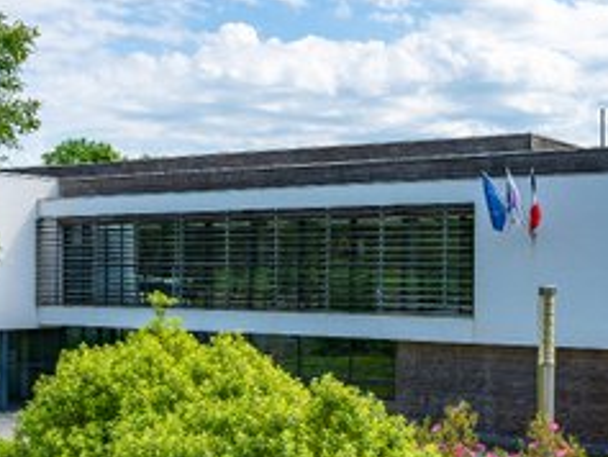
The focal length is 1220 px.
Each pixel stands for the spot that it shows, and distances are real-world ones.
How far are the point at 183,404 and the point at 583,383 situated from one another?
13003 millimetres

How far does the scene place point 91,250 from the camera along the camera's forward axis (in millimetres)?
26915

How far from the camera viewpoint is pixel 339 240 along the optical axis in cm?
2329

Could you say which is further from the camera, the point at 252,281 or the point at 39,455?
the point at 252,281

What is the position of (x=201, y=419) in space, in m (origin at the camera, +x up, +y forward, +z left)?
(-1.38, 8.75, 0.74)

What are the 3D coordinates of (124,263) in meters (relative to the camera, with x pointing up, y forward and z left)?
(-0.75, 26.40, 3.91)

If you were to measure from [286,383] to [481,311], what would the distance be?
11.8 meters

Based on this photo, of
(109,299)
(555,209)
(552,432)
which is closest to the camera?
(552,432)

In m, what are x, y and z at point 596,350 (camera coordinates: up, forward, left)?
(-2.10, 21.09, -5.04)

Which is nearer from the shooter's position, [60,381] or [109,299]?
[60,381]

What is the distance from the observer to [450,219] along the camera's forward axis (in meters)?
22.1

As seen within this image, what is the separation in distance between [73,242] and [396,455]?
20.3 metres

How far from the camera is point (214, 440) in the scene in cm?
819

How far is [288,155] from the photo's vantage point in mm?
31965

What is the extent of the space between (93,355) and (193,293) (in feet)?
46.9

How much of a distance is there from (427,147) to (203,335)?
781cm

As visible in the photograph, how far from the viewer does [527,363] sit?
2180 cm

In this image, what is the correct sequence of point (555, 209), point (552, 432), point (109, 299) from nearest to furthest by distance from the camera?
1. point (552, 432)
2. point (555, 209)
3. point (109, 299)

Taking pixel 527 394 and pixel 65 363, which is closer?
pixel 65 363

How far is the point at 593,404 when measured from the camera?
21207 mm

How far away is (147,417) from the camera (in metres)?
9.50

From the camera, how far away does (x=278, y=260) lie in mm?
24085

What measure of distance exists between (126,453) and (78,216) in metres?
19.1
